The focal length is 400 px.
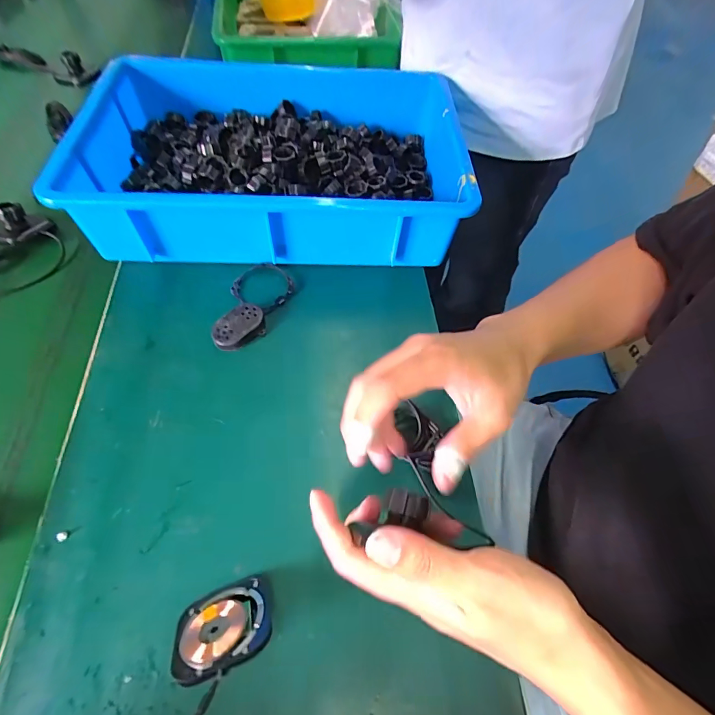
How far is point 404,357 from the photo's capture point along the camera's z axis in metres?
0.239

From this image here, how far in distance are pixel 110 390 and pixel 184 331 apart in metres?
0.082

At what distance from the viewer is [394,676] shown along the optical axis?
26.8 cm

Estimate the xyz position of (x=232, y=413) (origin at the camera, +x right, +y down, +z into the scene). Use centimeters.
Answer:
(-11.1, 5.0, 35.4)

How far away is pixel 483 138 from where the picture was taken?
54.8 cm

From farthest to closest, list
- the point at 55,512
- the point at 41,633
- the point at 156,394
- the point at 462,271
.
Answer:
the point at 462,271 > the point at 156,394 > the point at 55,512 > the point at 41,633

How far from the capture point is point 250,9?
0.697 m

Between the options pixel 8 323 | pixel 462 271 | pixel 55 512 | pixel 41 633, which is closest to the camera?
pixel 41 633

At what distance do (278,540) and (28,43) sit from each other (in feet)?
4.852

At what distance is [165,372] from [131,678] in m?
0.225

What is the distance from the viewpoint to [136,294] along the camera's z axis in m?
0.419

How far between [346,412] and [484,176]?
0.495m

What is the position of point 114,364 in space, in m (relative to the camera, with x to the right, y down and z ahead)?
(-0.227, 0.006, 0.374)

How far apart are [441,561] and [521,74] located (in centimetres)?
55.8

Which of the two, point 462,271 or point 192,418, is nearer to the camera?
point 192,418

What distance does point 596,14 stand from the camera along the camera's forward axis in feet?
1.435

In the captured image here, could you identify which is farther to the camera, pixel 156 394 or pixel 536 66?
pixel 536 66

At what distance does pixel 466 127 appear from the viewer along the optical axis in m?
0.546

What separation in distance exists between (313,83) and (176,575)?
0.565 meters

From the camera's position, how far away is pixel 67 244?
44.8 cm

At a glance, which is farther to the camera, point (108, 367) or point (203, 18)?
point (203, 18)

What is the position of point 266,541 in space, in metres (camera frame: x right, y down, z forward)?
(-0.069, 0.140, 0.304)

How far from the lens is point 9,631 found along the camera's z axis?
26.5 centimetres
